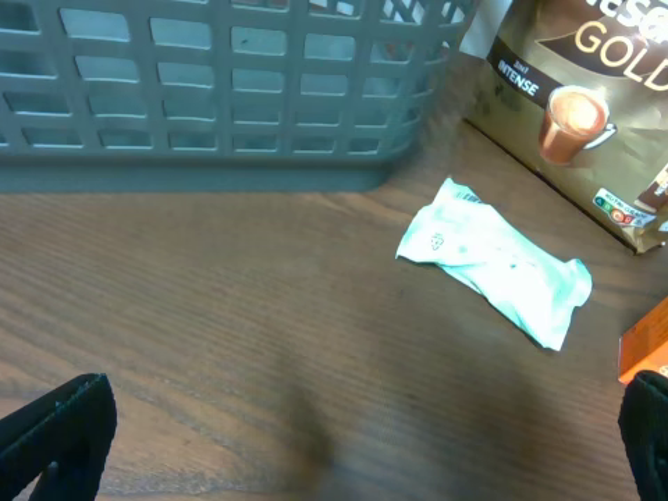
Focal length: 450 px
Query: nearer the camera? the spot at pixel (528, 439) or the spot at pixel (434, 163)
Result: spot at pixel (528, 439)
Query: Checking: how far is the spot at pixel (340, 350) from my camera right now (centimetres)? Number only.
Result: 25.5
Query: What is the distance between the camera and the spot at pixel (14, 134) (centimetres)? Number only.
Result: 26.0
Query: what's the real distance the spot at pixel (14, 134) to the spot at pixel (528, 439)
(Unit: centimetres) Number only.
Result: 32.4
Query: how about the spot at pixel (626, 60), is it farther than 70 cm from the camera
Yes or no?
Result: no
